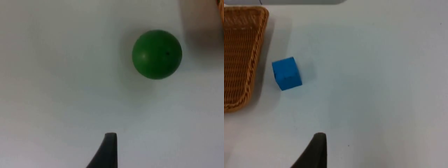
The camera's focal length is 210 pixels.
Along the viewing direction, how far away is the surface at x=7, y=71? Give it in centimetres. Estimated at 20 cm.
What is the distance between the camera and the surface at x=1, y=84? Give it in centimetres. Roughly 20 cm.
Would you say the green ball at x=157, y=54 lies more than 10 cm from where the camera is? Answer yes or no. yes
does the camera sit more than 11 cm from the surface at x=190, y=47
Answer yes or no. yes
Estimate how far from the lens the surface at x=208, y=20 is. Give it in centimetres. Estimated at 22 cm.
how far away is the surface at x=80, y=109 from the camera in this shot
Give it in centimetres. The camera is 21 cm from the surface at x=80, y=109.
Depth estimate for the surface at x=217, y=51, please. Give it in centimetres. That's 23 cm.
